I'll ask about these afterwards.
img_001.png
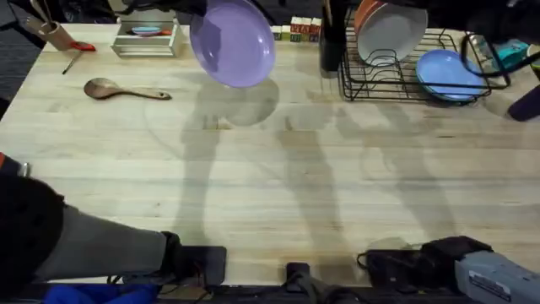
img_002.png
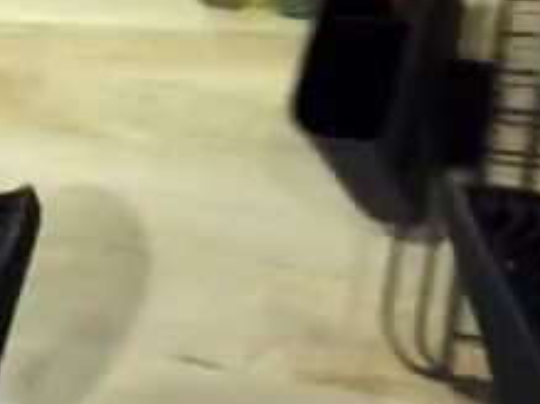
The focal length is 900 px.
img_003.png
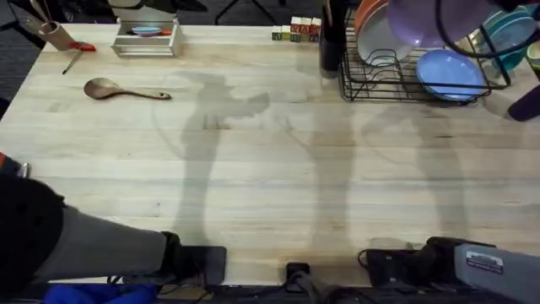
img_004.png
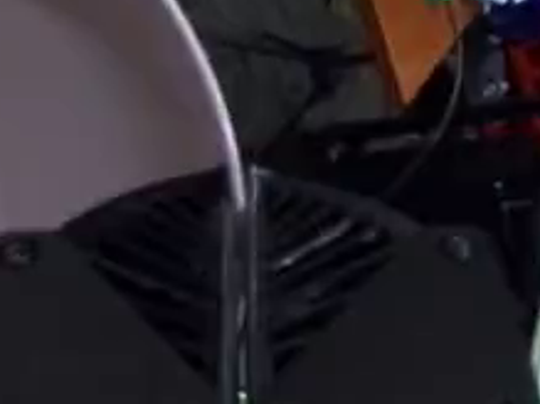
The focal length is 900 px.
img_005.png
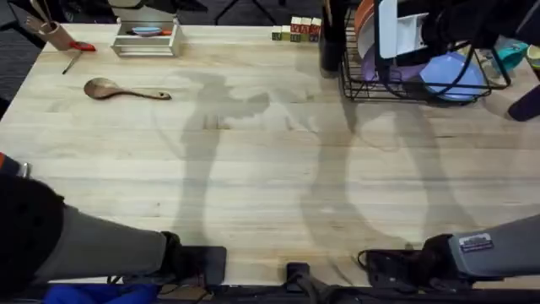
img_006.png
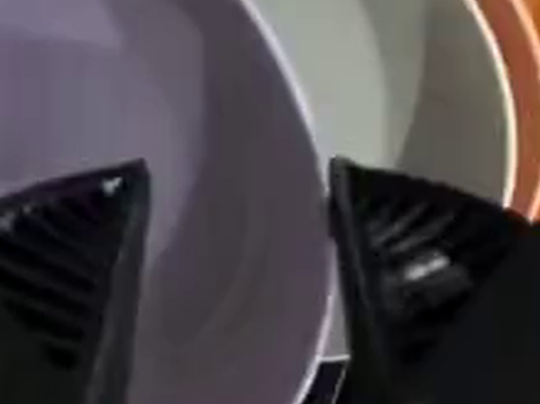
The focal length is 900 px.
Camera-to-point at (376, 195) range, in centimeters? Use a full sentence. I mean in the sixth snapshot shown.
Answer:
The depth of the point at (376, 195) is 17.2 cm.
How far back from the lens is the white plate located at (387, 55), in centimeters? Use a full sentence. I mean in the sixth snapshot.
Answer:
The white plate located at (387, 55) appears at a camera distance of 29.4 cm.
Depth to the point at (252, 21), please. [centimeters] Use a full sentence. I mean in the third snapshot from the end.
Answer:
The z-distance from the camera to the point at (252, 21) is 271.2 cm.
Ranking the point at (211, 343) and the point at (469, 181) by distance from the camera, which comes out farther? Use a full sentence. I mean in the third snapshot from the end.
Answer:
Between the point at (211, 343) and the point at (469, 181), the more distant from the lens is the point at (469, 181).
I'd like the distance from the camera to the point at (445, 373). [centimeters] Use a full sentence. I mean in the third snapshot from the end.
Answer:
Measured from the camera, the point at (445, 373) is 13.6 cm away.
